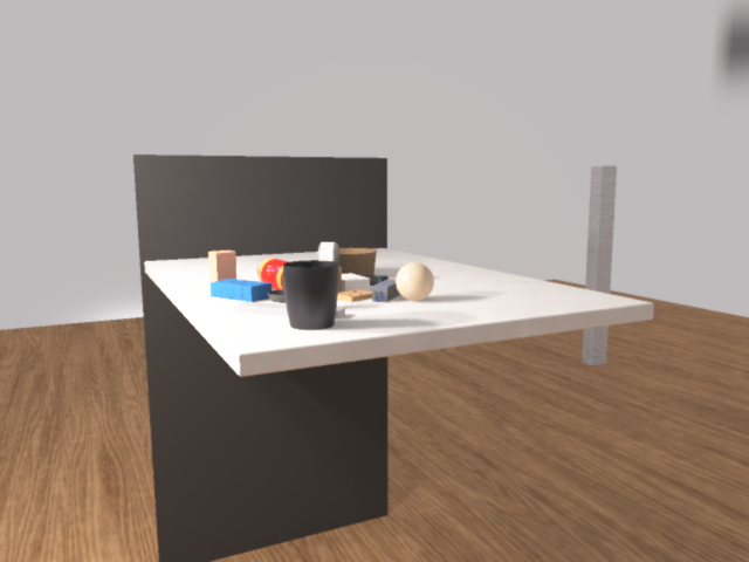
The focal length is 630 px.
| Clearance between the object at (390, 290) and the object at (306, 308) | 6.5 in |
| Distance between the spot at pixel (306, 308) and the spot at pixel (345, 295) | 9.2 in |
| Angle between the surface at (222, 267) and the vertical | 0 deg |
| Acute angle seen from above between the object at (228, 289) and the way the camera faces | 58 deg |
